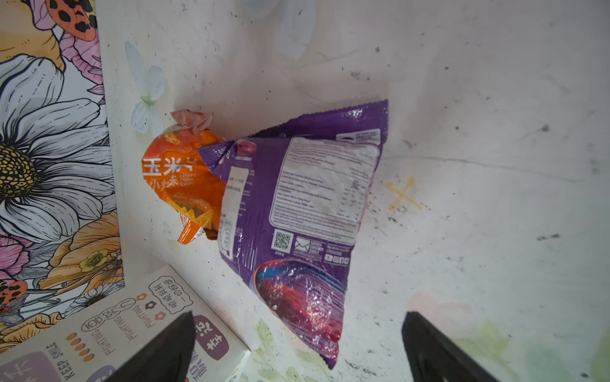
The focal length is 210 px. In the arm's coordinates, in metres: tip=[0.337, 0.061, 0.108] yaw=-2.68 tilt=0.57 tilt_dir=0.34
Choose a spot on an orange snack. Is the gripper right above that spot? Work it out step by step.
Orange snack: pixel (176, 174)
Going straight down, the gripper lands at: (337, 264)
Gap right in the picture ≈ -0.149 m
Gap up in the picture ≈ 0.033 m
Picture right, in the arm's axes = (cos(yaw), sin(yaw)) = (cos(-2.68), sin(-2.68)) = (-0.895, -0.445)
Picture up, in the arm's axes = (-sin(yaw), cos(yaw)) = (0.445, -0.895)
Move = gap right * picture right + gap up * picture up = -0.149 * (-0.895, -0.445) + 0.033 * (0.445, -0.895) = (0.148, 0.037) m
Target = tip + move = (0.337, 0.061) + (0.148, 0.037) = (0.485, 0.098) m
Distance to move = sqrt(0.148^2 + 0.037^2) = 0.153 m
Lined up (within 0.02 m)? 0.153 >= 0.02, so no
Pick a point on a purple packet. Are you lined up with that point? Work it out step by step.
Purple packet: pixel (295, 173)
Going straight down, the gripper lands at: (337, 264)
Gap right in the picture ≈ -0.032 m
Gap up in the picture ≈ 0.048 m
Picture right, in the arm's axes = (cos(yaw), sin(yaw)) = (cos(-2.68), sin(-2.68)) = (-0.895, -0.445)
Picture up, in the arm's axes = (-sin(yaw), cos(yaw)) = (0.445, -0.895)
Move = gap right * picture right + gap up * picture up = -0.032 * (-0.895, -0.445) + 0.048 * (0.445, -0.895) = (0.050, -0.029) m
Target = tip + move = (0.337, 0.061) + (0.050, -0.029) = (0.387, 0.032) m
Distance to move = sqrt(0.050^2 + (-0.029)^2) = 0.058 m
Lined up (within 0.02 m)? 0.058 >= 0.02, so no
